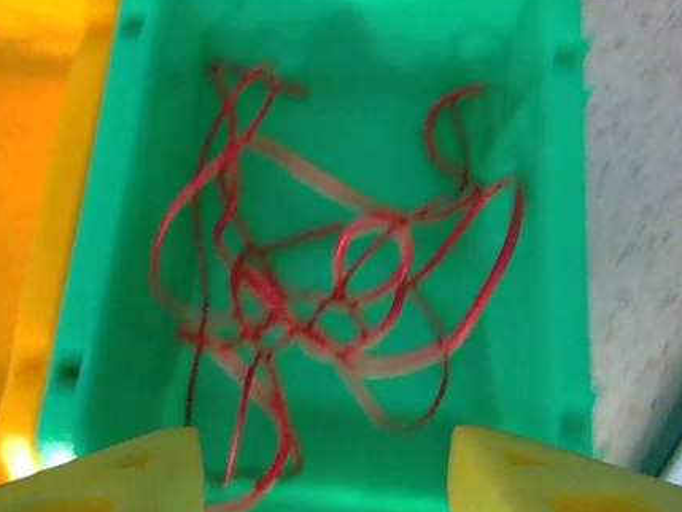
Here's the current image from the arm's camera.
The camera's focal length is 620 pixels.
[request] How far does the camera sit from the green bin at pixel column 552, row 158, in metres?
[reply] 0.152 metres
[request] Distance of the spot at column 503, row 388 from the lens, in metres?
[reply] 0.178 metres
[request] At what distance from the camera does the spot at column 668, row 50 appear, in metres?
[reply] 0.241 metres
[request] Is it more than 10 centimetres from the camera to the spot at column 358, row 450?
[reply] yes
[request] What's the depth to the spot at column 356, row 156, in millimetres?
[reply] 229 millimetres
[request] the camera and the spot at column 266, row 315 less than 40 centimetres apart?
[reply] yes
